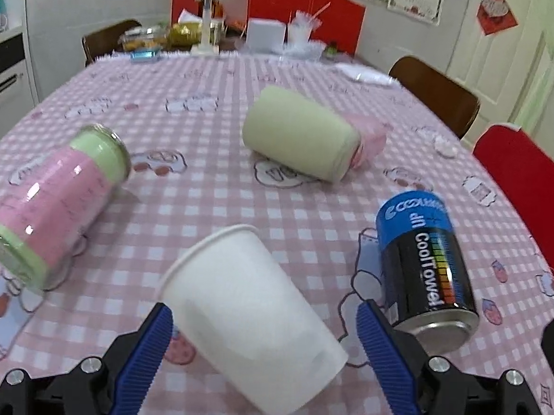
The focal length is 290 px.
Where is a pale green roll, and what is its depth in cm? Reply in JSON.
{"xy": [299, 135], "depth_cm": 25.7}
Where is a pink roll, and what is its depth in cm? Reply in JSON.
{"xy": [369, 135], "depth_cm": 28.5}
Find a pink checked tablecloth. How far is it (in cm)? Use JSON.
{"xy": [218, 134], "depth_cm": 34.0}
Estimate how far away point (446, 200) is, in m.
0.312
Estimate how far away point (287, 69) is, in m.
0.586
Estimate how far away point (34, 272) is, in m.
0.144
